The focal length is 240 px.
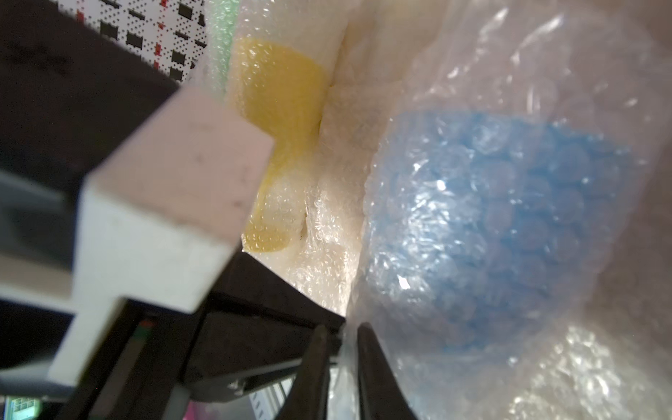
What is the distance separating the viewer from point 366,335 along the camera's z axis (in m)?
0.086

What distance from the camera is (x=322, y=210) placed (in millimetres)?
247

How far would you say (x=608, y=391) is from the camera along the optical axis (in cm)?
10.2

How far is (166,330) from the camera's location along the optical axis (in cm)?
8.7

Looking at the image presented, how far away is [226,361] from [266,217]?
0.157 metres

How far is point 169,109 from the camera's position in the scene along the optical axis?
0.150 feet

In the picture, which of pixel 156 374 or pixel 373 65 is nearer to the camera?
pixel 156 374

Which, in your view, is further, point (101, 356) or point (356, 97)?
point (356, 97)

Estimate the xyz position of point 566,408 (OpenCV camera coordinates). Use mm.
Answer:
(107, 86, 111)

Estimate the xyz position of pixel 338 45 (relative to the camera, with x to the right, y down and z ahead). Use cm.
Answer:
(0.2, -14.7, 23.2)

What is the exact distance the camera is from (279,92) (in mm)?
204

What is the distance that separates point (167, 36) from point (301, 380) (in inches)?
25.51

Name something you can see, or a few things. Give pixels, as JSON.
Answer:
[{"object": "blue wine glass", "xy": [498, 204]}]

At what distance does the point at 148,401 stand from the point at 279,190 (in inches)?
7.05

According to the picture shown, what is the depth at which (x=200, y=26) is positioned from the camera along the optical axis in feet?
1.668

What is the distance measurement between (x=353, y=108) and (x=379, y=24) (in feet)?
0.219

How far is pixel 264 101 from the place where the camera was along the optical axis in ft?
0.672

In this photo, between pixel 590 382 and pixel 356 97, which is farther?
pixel 356 97
